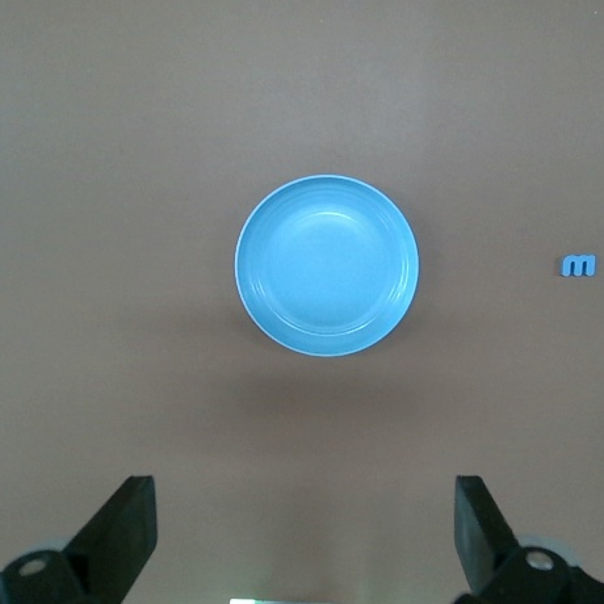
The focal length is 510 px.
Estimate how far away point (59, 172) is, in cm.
54.5
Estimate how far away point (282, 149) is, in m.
0.545
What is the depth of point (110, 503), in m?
0.131
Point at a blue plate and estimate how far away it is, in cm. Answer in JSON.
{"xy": [327, 261], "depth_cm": 56.1}
